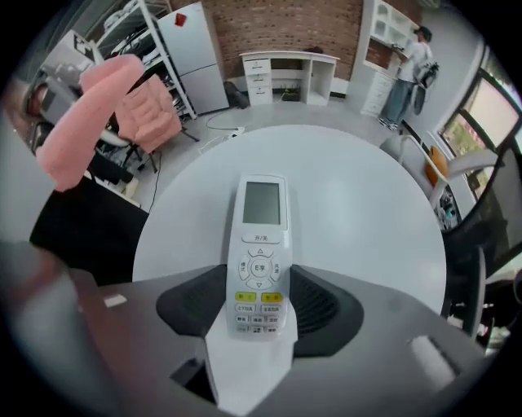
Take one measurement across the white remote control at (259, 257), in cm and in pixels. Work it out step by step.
Physical size ≈ 5.0 cm
Endpoints: (228, 255), (291, 260)
Apparent size = √((291 - 228)² + (260 - 255)²) = 63 px
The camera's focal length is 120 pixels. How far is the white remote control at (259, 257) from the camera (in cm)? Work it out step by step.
Distance = focal length · physical size / apparent size = 120 · 5.0 / 63 = 9.5 cm
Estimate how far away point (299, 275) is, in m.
0.07
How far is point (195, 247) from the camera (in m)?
0.13
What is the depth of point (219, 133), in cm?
131.3
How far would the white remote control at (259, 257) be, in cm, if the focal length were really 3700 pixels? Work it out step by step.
Distance = focal length · physical size / apparent size = 3700 · 5.0 / 63 = 293.7 cm
